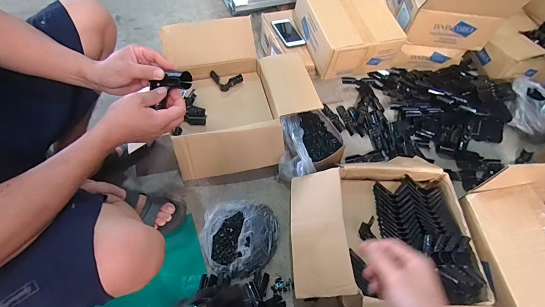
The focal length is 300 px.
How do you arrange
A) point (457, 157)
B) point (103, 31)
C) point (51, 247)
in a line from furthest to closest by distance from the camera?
point (457, 157)
point (103, 31)
point (51, 247)

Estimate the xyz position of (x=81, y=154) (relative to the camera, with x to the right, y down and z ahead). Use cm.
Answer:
(-28.3, 0.2, 44.3)

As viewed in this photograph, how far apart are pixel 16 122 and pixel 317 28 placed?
819 millimetres

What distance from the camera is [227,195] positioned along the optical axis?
863mm

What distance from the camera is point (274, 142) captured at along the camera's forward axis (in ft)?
2.717

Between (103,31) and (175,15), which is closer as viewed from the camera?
(103,31)

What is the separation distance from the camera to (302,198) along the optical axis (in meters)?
0.749

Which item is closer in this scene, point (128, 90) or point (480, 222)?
point (128, 90)

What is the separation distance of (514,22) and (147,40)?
139.5 cm

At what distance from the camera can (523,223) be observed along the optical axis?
655mm

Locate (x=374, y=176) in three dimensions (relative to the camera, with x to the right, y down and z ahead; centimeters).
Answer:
(27.7, 6.1, 81.0)

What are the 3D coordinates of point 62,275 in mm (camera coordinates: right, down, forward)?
(-272, 158, 388)

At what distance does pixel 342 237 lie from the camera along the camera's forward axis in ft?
2.198

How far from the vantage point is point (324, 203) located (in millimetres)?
714

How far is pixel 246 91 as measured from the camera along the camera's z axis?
3.212 feet

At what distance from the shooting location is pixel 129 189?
854mm

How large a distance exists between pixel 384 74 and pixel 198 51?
69.6 centimetres

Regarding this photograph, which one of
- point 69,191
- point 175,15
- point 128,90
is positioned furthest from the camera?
point 175,15

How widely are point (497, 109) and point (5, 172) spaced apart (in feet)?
4.283

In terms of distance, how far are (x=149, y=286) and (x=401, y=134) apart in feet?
2.762

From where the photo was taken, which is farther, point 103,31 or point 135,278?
point 103,31

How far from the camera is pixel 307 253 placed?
690 millimetres

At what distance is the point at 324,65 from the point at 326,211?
0.495m
